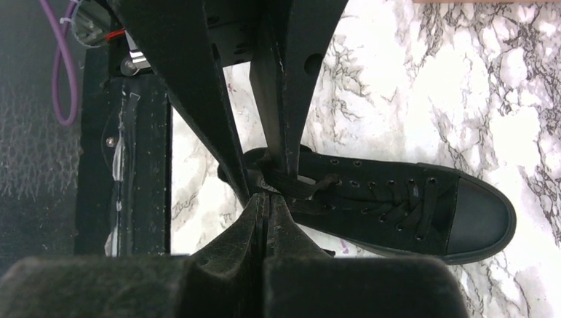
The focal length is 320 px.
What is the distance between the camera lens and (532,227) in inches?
10.87

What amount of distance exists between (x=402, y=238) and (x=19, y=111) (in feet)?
1.707

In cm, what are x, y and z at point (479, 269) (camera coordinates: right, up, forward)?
(18.0, -10.0, 28.0)

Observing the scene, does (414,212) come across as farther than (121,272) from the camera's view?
Yes

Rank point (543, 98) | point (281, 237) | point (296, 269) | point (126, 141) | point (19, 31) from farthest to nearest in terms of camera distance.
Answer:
point (19, 31), point (126, 141), point (543, 98), point (281, 237), point (296, 269)

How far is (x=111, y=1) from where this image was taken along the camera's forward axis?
7.1 cm

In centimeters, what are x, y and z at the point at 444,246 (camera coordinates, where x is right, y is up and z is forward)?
(13.3, -7.1, 25.3)

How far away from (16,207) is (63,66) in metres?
0.199

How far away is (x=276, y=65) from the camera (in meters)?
0.116

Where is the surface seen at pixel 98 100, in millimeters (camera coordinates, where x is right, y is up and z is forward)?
(-236, 76, 409)

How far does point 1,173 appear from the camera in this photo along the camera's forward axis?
431mm

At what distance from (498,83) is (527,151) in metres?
0.070

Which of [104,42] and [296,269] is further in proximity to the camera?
[104,42]

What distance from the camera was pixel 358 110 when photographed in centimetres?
33.0

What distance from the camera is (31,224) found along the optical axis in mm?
404

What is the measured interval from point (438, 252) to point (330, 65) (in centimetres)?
21.2

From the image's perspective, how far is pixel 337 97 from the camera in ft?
1.106

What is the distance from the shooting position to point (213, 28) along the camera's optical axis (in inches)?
4.83

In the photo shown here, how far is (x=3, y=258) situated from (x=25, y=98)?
0.715 ft

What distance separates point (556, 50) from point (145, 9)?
0.372 metres

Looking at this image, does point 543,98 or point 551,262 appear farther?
point 543,98

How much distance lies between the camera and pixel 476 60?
0.310 metres

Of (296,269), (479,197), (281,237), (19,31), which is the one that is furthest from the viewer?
(19,31)
